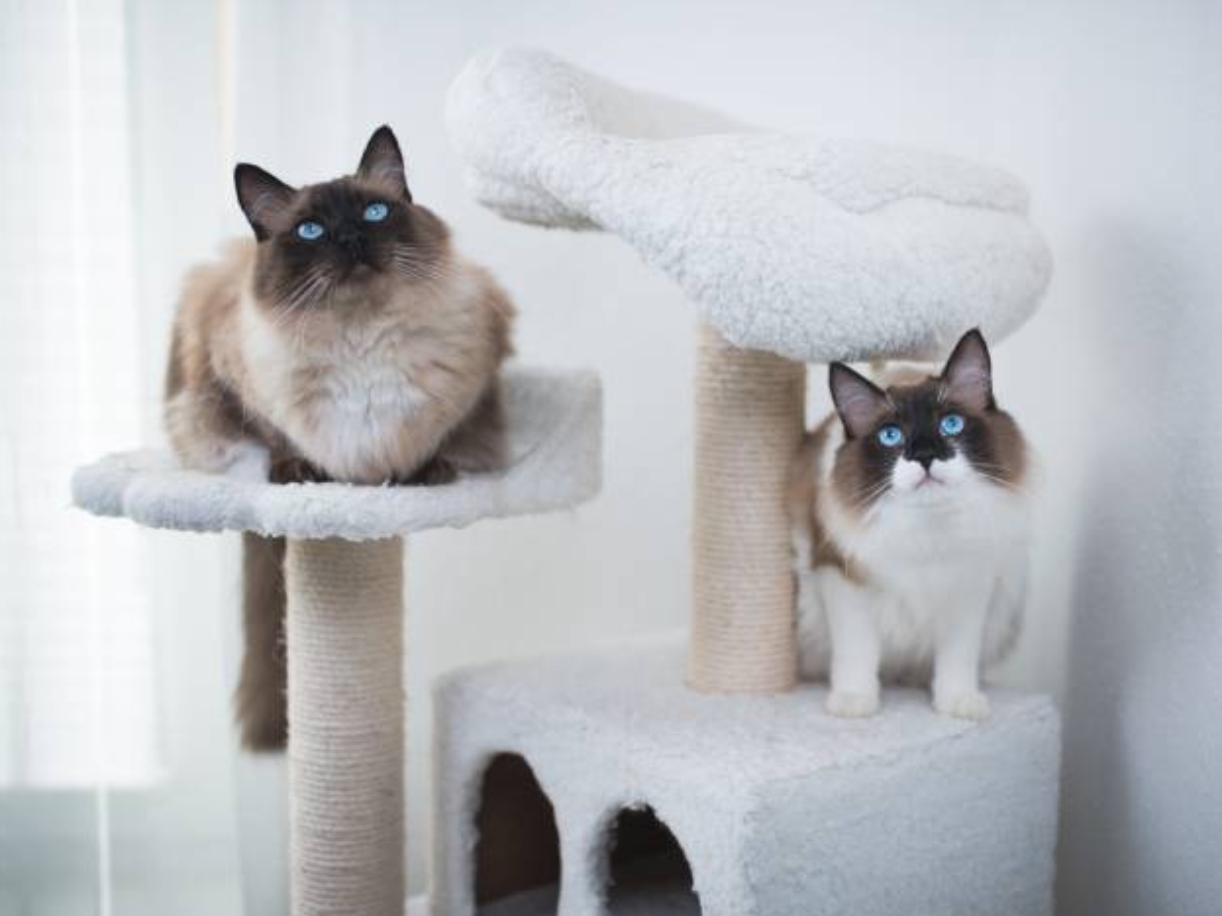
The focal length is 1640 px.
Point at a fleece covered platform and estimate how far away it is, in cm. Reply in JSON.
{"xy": [754, 214], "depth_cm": 102.0}
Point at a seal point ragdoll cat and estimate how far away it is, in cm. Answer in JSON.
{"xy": [330, 367], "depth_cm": 109.2}
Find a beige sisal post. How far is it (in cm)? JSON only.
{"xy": [348, 754], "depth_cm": 118.0}
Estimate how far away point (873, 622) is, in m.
1.178
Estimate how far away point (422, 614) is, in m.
1.597
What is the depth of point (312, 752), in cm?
118.2
